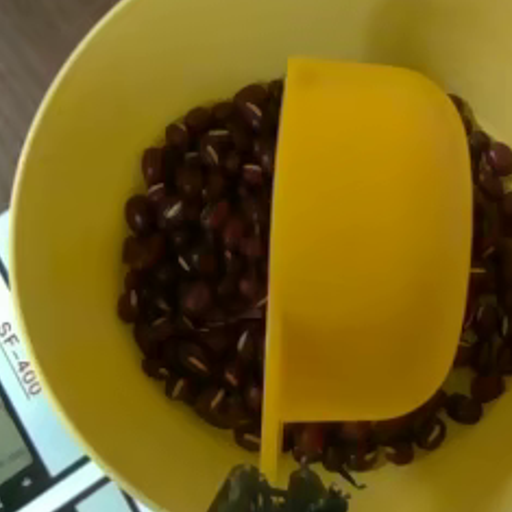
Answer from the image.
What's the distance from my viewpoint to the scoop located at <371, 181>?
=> ~10.6 cm
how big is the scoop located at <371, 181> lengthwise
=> ~5.7 cm
